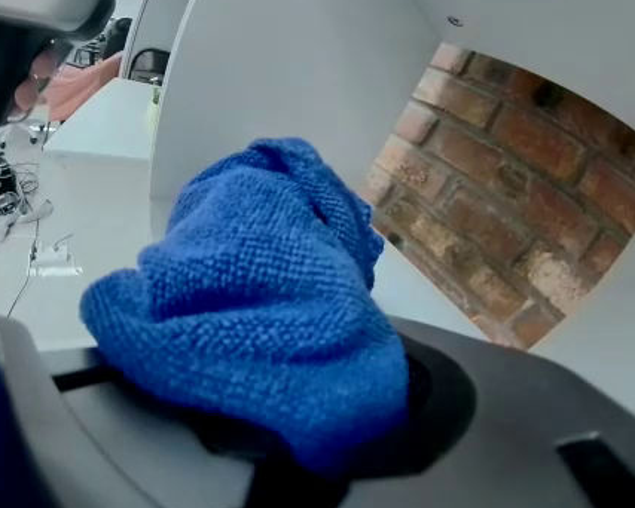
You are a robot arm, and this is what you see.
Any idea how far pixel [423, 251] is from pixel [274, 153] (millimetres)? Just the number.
294
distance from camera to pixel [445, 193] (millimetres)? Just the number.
272
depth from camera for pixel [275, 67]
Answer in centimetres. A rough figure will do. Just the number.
12
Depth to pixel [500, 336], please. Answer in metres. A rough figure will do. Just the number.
0.25
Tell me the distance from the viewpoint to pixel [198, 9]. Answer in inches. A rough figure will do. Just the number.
3
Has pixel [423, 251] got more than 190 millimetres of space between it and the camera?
yes
